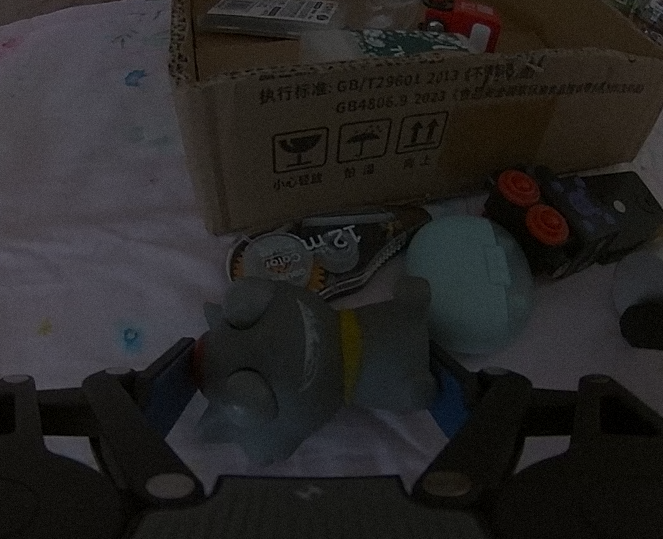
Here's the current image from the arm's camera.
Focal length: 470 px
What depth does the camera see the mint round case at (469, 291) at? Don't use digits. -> sixteen centimetres
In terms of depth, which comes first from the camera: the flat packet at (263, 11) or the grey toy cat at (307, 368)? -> the grey toy cat
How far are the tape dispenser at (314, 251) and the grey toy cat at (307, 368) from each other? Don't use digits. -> seven centimetres
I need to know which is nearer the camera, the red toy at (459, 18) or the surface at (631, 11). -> the red toy at (459, 18)
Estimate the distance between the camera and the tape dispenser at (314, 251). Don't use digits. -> eighteen centimetres
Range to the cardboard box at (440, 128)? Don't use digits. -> seventeen centimetres
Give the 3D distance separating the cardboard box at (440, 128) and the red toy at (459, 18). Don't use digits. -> eleven centimetres
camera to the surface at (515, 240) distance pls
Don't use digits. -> eighteen centimetres
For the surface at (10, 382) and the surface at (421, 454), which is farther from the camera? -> the surface at (421, 454)
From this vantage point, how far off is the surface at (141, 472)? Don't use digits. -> six centimetres
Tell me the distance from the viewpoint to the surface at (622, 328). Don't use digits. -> seventeen centimetres
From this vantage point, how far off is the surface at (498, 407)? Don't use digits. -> eight centimetres
